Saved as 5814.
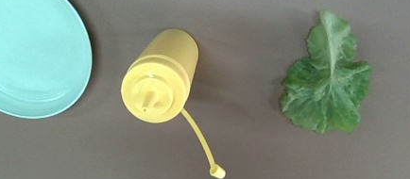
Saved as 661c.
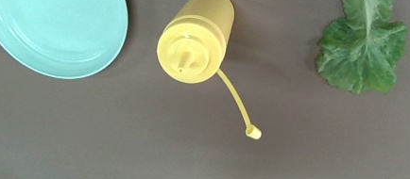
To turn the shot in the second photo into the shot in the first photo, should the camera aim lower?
no
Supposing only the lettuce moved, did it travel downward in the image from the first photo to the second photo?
no
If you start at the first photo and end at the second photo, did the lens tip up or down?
down
